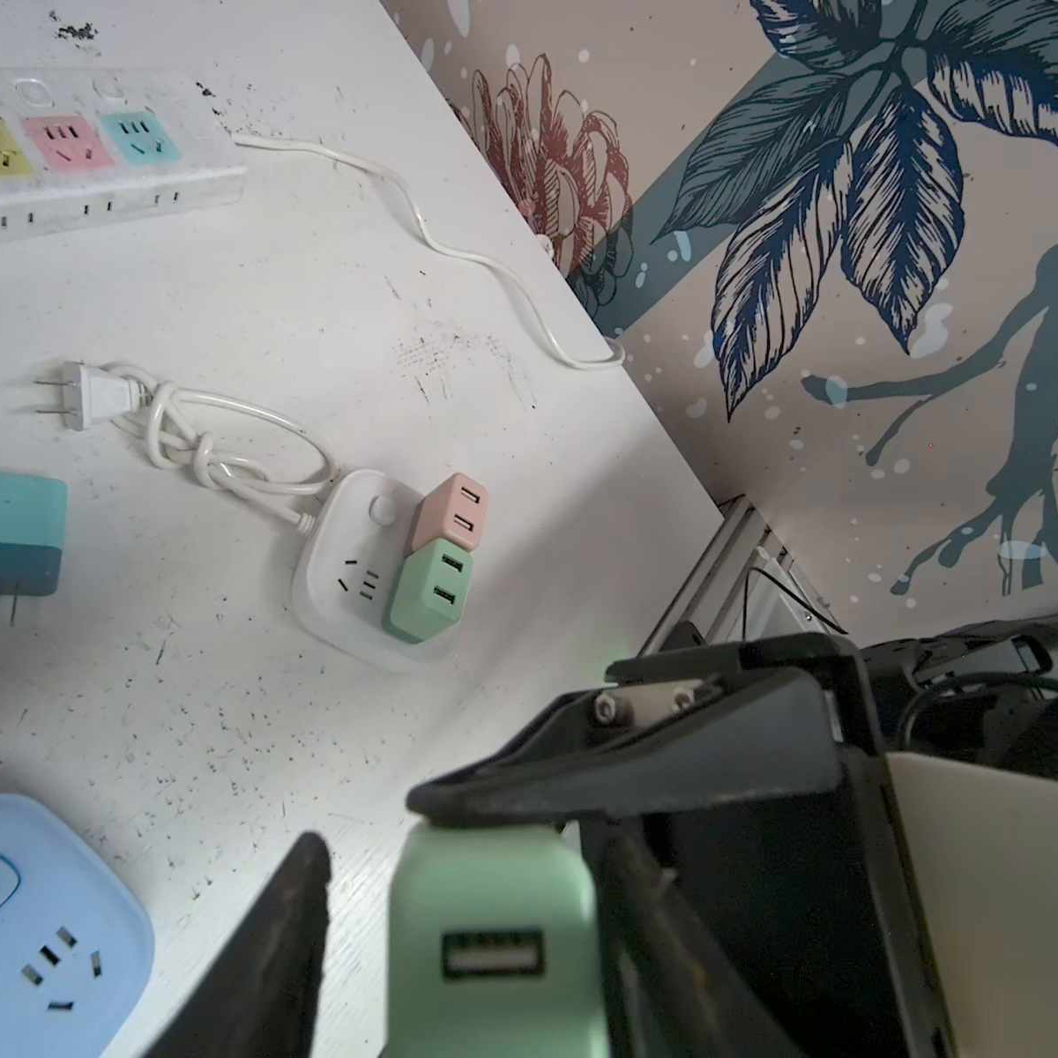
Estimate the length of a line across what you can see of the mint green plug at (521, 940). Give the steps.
Physical size ≈ 2.5 cm
Opposite edges: (389, 940), (598, 940)
Apparent size = 598 - 389 = 209 px
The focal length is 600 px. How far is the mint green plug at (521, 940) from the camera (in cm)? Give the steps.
Distance = focal length · physical size / apparent size = 600 · 2.5 / 209 = 7.2 cm
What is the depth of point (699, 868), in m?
0.14
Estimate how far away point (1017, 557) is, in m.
0.53
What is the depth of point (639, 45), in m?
0.53
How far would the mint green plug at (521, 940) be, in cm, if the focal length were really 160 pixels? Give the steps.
Distance = focal length · physical size / apparent size = 160 · 2.5 / 209 = 1.9 cm
